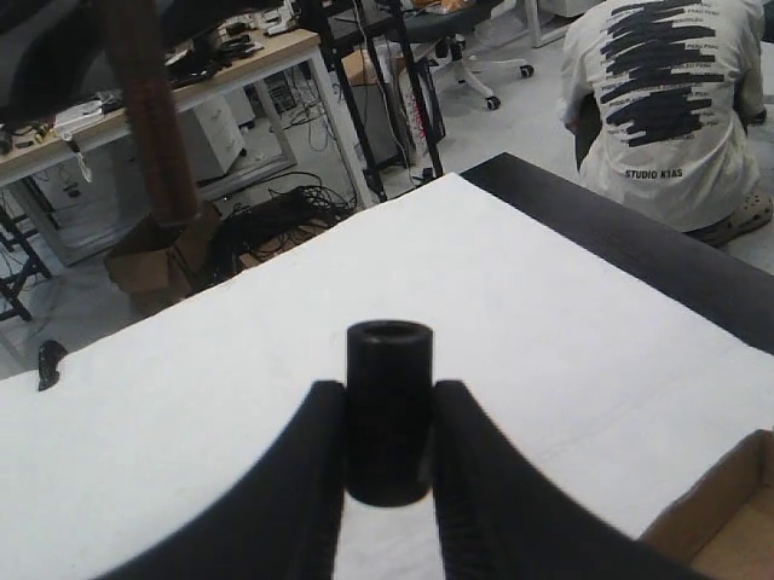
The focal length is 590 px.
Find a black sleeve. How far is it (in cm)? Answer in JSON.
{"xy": [390, 405], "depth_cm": 11.0}
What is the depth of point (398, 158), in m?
2.54
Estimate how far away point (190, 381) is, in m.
0.55
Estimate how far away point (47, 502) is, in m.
0.48
